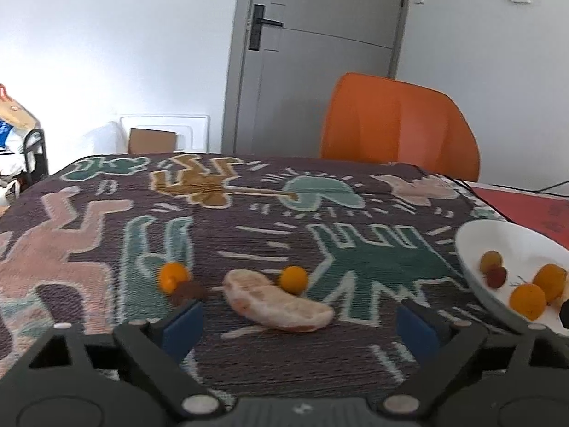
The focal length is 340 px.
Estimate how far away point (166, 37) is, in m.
1.380
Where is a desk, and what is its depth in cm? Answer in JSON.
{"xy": [74, 237], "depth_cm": 28.8}
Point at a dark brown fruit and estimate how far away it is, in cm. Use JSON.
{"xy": [188, 290], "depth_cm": 23.9}
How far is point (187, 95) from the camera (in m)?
1.548
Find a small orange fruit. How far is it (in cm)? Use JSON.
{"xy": [293, 278], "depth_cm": 27.4}
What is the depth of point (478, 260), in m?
0.334
